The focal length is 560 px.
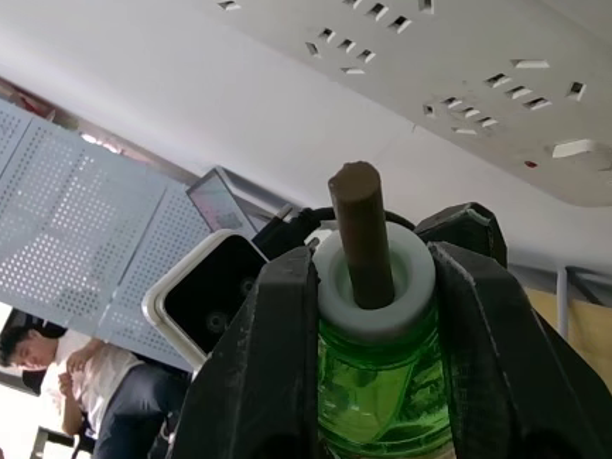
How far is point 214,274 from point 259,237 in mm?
32

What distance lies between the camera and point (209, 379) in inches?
2.67

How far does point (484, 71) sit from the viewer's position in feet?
0.454

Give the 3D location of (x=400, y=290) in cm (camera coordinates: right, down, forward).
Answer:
(1.6, 1.0, 9.3)

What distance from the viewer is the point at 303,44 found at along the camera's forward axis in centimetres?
16.8

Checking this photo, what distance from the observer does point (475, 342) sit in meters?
0.074

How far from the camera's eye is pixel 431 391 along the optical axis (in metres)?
0.097

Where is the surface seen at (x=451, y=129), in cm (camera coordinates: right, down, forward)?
(4.9, -3.4, 18.5)

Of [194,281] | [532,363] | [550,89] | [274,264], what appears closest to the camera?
[532,363]

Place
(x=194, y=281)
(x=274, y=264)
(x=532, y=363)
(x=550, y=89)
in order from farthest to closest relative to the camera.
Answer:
(x=194, y=281), (x=550, y=89), (x=274, y=264), (x=532, y=363)

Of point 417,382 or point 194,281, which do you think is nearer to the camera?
point 417,382

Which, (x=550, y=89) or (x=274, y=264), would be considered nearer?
(x=274, y=264)

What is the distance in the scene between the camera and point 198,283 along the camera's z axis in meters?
0.201

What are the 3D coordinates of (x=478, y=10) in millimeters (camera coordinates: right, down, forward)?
(38, -48, 117)

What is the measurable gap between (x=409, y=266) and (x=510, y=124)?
0.089 m

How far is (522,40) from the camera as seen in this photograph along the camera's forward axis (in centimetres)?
12.0

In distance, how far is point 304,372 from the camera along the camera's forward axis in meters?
0.066

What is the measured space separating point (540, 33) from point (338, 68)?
2.81 inches

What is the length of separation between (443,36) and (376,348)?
8.0 centimetres

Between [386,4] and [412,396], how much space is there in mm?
88

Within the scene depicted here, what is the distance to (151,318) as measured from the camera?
7.84 inches

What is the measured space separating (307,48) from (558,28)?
7.9 cm
